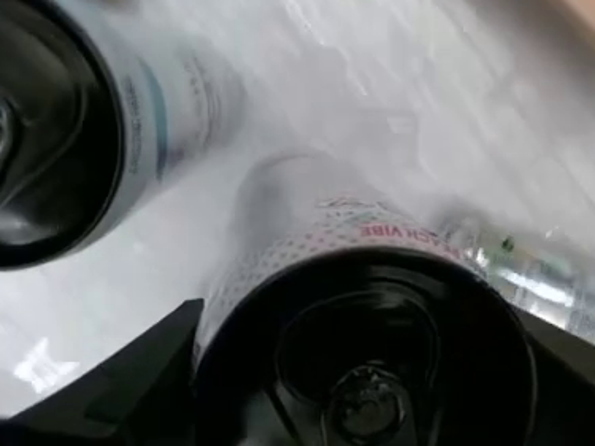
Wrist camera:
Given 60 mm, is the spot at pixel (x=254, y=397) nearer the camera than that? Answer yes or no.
no
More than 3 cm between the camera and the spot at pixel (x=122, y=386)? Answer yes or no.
yes
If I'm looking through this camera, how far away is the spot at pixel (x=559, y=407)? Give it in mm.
Approximately 79 mm.
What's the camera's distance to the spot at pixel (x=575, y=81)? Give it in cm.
It's 23 cm away.
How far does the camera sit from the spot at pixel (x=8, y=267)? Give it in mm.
It's 103 mm away.
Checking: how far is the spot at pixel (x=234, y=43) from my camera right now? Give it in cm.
Its depth is about 24 cm.
